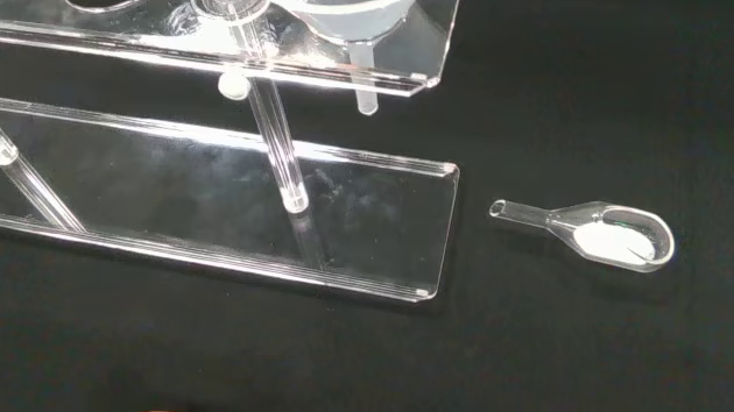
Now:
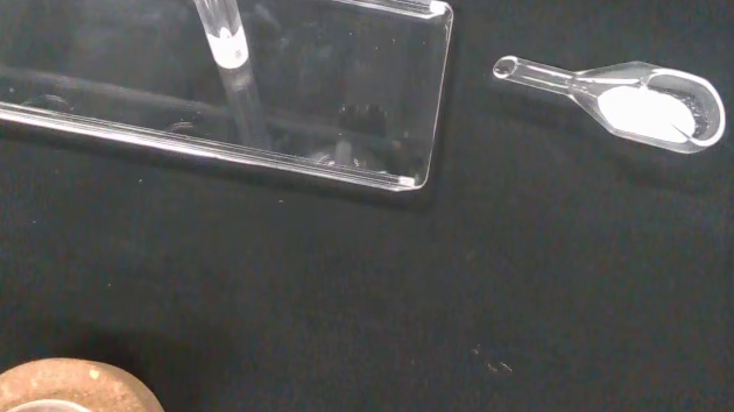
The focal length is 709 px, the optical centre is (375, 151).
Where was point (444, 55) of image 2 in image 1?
[453, 201]
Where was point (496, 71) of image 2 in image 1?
[491, 211]
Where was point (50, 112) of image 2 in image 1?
[170, 246]
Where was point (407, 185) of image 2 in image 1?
[422, 296]
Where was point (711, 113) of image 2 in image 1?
[665, 241]
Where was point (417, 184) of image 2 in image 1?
[429, 294]
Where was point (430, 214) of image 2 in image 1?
[441, 319]
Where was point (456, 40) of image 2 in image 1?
[462, 190]
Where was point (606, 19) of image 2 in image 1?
[579, 173]
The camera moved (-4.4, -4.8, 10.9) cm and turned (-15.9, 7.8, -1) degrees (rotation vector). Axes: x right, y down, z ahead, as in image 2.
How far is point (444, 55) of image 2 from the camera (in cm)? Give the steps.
In image 1: (453, 201)
Lens distortion: small
With the camera's turn undone = (453, 201) rotated by (15.9, -7.8, 1) degrees = (357, 3)
Disparity in x = 357 - 444 = -87 px
Pixels from centre = 357 - 375 = -18 px
Depth = (focal length · move right - pixels from centre · move ahead) / disparity = (709 · (-4.4) - (-18) · 10.9) / (-87) = (-3119.6 - (-196.2)) / (-87) = -2923.4 / (-87) = 33.6 cm
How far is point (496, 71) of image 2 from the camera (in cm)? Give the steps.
In image 1: (491, 211)
Lens distortion: small
With the camera's turn undone = (491, 211) rotated by (15.9, -7.8, 1) degrees = (395, 14)
Disparity in x = 395 - 496 = -101 px
Pixels from centre = 395 - 375 = 20 px
Depth = (focal length · move right - pixels from centre · move ahead) / disparity = (709 · (-4.4) - 20 · 10.9) / (-101) = (-3119.6 - 218) / (-101) = -3337.6 / (-101) = 33.0 cm
